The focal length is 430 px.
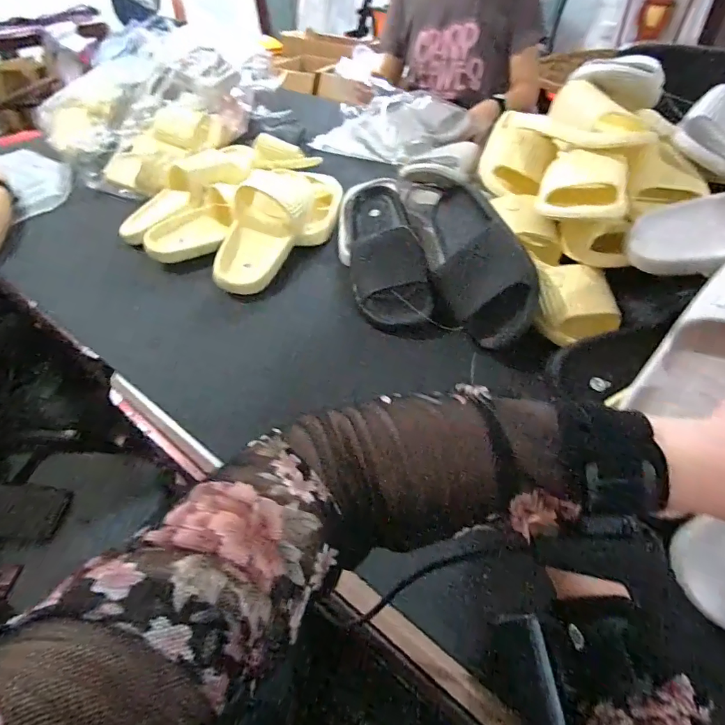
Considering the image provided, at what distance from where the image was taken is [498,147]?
0.629m

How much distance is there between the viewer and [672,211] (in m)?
0.470

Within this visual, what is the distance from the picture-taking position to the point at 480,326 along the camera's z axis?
50.7 cm

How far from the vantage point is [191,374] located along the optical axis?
24.42 inches

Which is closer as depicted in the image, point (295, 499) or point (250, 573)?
point (250, 573)

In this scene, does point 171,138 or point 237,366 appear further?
point 171,138

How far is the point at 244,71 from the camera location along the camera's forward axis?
3.872ft

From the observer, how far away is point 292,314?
63.5cm

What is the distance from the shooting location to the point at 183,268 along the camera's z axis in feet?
2.336

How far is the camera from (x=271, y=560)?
0.185 meters

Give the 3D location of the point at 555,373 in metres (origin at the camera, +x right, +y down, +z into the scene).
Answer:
(0.207, 0.011, 0.451)

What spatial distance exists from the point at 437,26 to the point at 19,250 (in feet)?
3.793

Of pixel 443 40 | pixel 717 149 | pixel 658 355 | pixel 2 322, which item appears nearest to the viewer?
pixel 658 355

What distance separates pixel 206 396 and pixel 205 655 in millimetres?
481

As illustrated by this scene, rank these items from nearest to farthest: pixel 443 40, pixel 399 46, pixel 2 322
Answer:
pixel 2 322
pixel 443 40
pixel 399 46

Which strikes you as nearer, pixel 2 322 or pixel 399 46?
pixel 2 322

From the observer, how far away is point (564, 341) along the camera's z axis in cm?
48.5

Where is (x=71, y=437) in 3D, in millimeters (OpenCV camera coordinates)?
(-584, 145, 924)

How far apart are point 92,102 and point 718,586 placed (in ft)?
5.132

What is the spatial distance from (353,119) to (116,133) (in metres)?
0.543

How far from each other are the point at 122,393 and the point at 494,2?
49.84 inches

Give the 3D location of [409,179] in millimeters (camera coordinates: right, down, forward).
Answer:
(77, -297, 663)

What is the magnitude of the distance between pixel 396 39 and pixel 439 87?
218 millimetres
